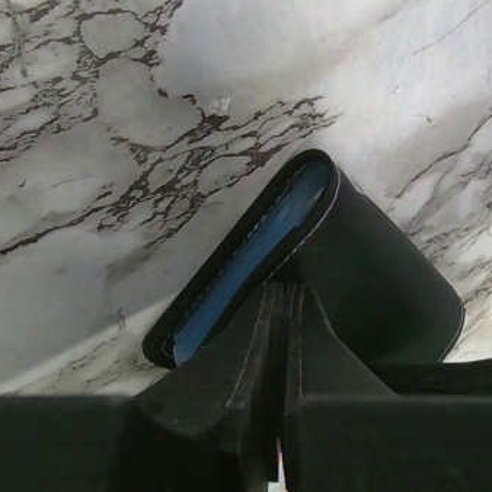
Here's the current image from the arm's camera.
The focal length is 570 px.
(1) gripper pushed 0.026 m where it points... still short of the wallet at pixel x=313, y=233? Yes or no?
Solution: No
